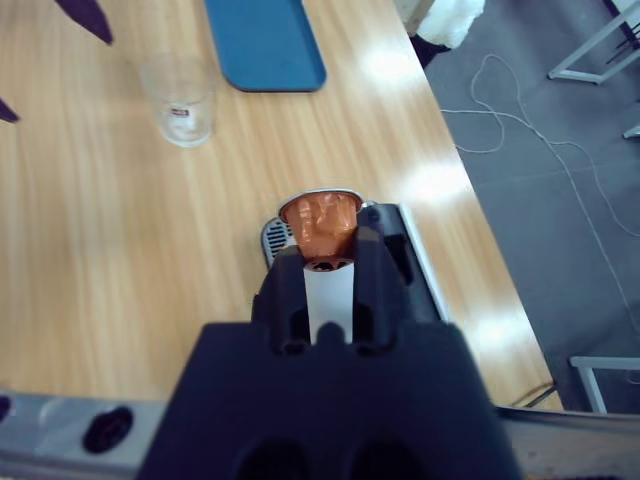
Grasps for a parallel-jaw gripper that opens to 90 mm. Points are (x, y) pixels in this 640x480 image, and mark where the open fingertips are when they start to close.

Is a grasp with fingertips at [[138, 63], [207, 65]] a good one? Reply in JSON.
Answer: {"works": false, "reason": "slips"}

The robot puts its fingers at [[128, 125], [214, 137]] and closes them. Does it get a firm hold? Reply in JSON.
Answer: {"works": false, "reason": "slips"}

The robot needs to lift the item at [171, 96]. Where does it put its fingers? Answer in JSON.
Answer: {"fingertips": [[142, 106], [217, 103]]}

